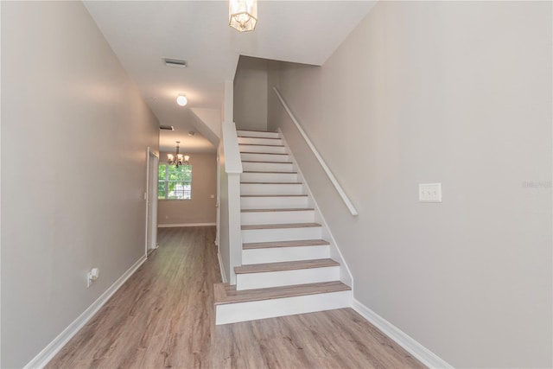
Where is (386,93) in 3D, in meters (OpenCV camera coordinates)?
(0.83, -0.68, 1.94)

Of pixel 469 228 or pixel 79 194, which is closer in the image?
pixel 469 228

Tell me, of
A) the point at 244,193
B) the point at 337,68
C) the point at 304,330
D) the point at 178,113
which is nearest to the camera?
the point at 304,330

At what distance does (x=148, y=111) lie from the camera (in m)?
4.39

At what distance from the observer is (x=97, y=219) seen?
2381 millimetres

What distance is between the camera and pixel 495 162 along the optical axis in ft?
3.99

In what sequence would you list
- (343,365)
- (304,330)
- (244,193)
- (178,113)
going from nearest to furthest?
(343,365) < (304,330) < (244,193) < (178,113)

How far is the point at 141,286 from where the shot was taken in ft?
10.0

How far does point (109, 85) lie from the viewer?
2.63 m

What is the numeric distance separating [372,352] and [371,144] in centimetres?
151

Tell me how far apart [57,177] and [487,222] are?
8.39ft

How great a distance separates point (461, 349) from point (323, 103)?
8.30 feet

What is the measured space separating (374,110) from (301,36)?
1050mm

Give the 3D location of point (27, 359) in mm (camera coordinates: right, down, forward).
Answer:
(-1410, 988, 1458)

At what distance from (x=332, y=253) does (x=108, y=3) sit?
296 centimetres

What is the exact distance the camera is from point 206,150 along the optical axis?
8.97 meters

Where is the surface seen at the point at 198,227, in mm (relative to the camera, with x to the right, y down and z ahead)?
(-2705, 1495, 8914)

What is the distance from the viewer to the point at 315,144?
3283 millimetres

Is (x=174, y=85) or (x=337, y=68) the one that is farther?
(x=174, y=85)

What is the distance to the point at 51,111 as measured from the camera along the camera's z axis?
1.64 metres

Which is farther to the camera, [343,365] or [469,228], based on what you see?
[343,365]

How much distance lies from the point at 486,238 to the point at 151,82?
3.89m

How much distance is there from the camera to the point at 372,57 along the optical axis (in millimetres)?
2105
